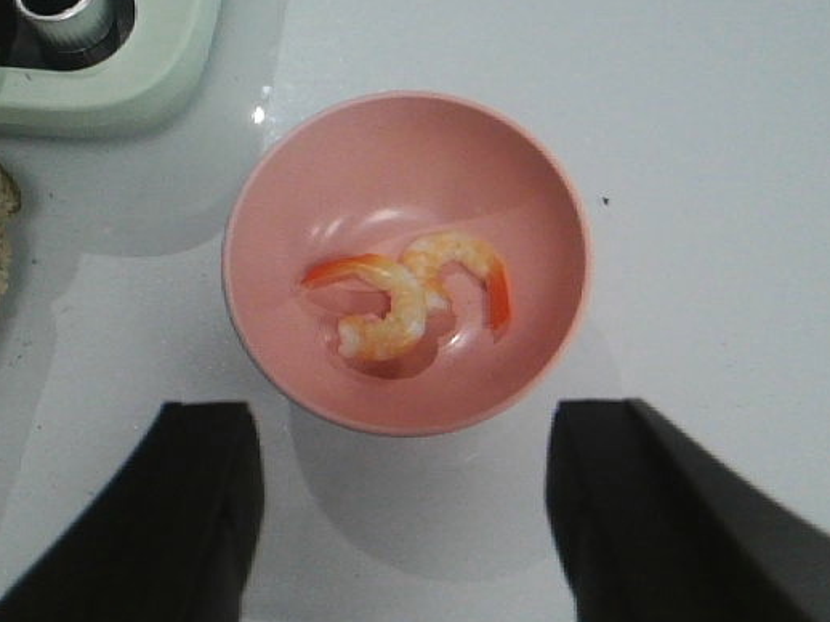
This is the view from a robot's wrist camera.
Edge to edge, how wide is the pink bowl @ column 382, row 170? I'd estimate 5.3 inches.
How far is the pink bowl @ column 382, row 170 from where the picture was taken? About 13.4 inches from the camera.
